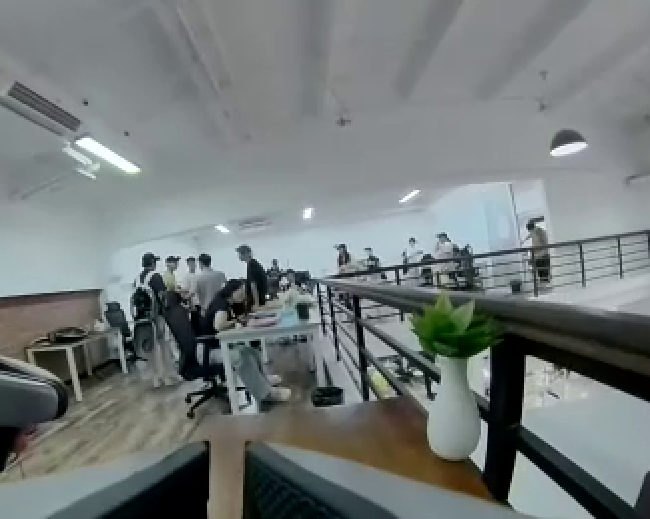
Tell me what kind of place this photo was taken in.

It is an open, office-like indoor space with white walls and a white ceiling.

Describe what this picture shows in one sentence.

A wide view of a bright, white-walled open office shows people standing and sitting around desks, with a potted green plant on a wooden surface beside a dark metal railing in the foreground.

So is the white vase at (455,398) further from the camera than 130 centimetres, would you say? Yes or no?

no

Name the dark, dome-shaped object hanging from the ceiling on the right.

A pendant lamp

